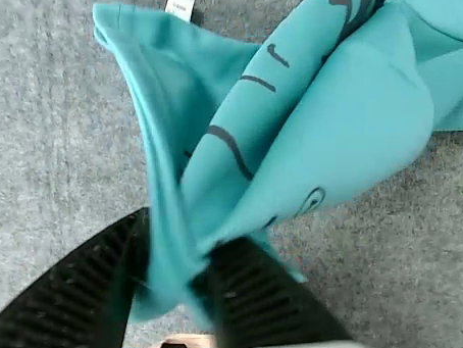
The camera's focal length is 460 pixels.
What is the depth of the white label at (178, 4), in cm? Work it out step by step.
True span ~ 1.4 cm
Endpoints: (168, 1), (192, 9)
Span in the image = sqrt((192 - 168)**2 + (9 - 1)**2) = 25 px
Distance from the camera = focal length * true span / span in the image = 460 * 1.4 / 25 = 25.8 cm
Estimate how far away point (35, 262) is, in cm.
27.8
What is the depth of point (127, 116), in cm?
26.2
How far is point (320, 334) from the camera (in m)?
0.085
